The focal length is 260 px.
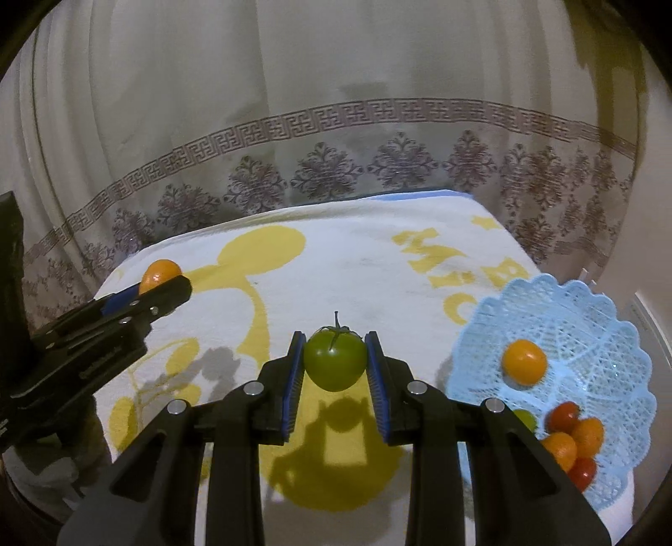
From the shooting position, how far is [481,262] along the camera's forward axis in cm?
28.0

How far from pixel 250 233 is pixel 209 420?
1.370ft

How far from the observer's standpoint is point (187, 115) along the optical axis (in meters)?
0.37

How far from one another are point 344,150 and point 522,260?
37.1cm

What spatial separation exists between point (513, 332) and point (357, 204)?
31.3 centimetres

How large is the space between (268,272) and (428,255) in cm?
21.5

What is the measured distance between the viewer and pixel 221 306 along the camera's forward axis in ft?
1.03

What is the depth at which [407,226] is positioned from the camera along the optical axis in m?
0.35

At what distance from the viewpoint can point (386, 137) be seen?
44.5 cm

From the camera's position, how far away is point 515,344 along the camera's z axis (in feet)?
0.55

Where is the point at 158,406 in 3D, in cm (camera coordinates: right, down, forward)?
(-19.4, 14.7, 20.9)

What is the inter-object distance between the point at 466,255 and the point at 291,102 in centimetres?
38.9

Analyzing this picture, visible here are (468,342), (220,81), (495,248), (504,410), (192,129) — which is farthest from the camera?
(192,129)

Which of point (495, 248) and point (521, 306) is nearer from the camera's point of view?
point (521, 306)

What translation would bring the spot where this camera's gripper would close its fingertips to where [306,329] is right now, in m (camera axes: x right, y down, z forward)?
(-0.029, 0.022, 0.138)

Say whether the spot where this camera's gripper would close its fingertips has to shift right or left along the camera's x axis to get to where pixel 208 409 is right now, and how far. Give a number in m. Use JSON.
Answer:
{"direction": "left", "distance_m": 0.043}

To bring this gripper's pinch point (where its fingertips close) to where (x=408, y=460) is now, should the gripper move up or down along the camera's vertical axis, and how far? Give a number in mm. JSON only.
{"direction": "down", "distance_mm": 103}

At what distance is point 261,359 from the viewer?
249mm

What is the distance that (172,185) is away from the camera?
477 mm

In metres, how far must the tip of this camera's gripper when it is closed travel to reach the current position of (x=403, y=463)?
0.12

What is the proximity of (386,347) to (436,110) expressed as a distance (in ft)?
1.44

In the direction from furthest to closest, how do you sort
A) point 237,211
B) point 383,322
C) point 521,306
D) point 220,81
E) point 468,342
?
point 237,211 → point 220,81 → point 383,322 → point 521,306 → point 468,342

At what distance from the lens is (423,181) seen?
0.50 m

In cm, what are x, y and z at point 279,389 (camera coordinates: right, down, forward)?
(-1.8, 3.9, 8.0)

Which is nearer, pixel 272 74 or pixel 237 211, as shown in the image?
pixel 272 74

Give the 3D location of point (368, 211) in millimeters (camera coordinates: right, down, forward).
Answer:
(57, -103, 411)

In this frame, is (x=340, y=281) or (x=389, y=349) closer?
(x=389, y=349)
